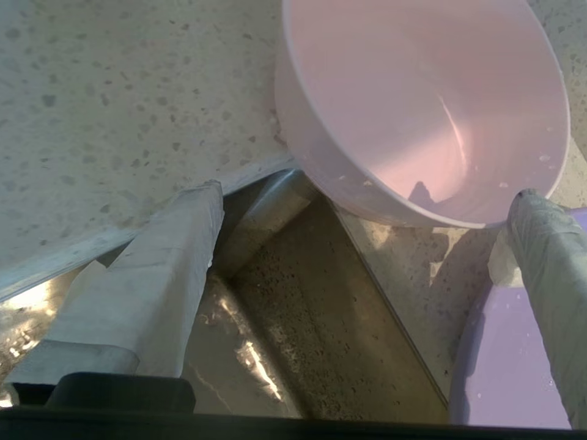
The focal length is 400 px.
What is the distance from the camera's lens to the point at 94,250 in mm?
138

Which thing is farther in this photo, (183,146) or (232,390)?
(232,390)

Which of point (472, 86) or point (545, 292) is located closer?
point (545, 292)

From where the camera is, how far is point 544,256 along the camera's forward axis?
9.9 cm

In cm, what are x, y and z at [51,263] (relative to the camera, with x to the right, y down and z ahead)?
(-7.9, 1.4, 13.5)

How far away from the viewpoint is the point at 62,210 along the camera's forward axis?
13.9 cm

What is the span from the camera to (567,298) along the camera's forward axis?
88 millimetres

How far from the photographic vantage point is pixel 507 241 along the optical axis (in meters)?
0.12

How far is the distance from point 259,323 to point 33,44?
0.895 feet

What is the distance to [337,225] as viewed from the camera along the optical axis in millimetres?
180

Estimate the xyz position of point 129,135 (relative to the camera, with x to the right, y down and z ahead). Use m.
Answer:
(-0.060, -0.031, 0.148)

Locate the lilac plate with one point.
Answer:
(504, 367)

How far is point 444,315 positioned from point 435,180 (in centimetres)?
6.3

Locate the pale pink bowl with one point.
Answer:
[424, 104]

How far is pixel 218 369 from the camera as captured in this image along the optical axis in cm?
35.9

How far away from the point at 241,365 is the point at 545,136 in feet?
1.01

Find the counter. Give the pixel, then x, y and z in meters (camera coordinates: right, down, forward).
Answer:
[57, 91], at (-0.083, -0.045, 0.145)

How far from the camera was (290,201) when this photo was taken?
0.20 m

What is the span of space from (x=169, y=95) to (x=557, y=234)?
14.1 centimetres

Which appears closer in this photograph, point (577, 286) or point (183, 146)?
point (577, 286)
